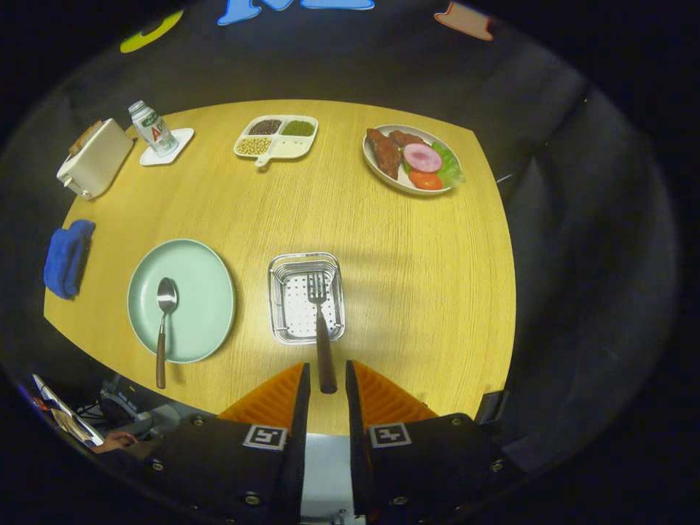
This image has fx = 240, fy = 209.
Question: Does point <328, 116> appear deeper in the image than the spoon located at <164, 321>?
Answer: yes

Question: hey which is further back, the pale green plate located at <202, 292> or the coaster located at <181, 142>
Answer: the coaster

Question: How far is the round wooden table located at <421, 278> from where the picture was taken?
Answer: approximately 34.3 centimeters

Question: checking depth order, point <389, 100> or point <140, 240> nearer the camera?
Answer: point <140, 240>

